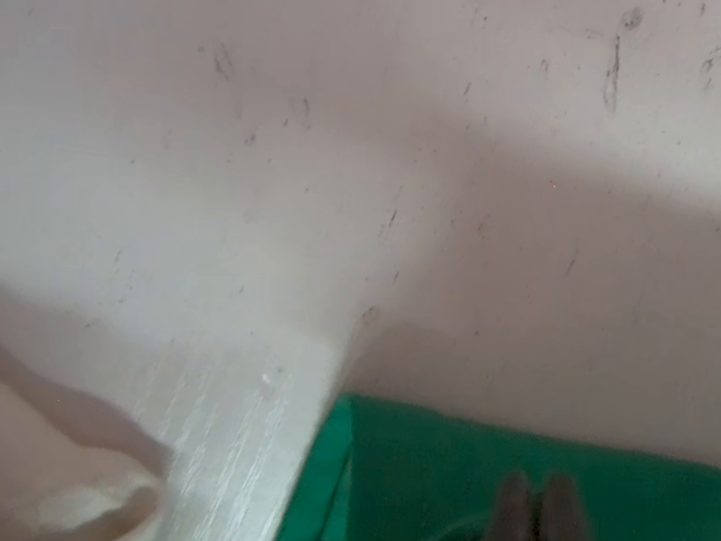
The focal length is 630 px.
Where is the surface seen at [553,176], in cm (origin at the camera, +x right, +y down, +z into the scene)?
(4.5, -2.0, 14.2)

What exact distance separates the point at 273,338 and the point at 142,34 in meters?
0.065

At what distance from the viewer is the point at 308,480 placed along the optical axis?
16.0 cm

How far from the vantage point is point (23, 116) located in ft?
0.462

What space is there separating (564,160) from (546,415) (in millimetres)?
60

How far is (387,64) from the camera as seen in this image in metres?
0.137

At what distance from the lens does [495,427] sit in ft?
0.515

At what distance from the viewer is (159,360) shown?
153 millimetres

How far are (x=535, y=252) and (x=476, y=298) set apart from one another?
0.057 feet

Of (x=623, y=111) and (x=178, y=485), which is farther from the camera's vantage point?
(x=178, y=485)

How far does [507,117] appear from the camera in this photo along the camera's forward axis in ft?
0.455

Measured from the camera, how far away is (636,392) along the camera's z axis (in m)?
0.155

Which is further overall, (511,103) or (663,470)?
(663,470)

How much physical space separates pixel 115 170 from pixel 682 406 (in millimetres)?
143

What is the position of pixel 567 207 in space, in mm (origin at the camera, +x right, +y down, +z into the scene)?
(49, -14, 144)

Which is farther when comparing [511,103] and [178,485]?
[178,485]

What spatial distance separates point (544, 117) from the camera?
139 millimetres

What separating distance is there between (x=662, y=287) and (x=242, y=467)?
10.6 centimetres

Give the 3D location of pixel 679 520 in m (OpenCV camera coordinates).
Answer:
(0.082, 0.060, 0.157)

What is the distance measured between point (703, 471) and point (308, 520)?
100 millimetres

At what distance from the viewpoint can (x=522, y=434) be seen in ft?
0.516
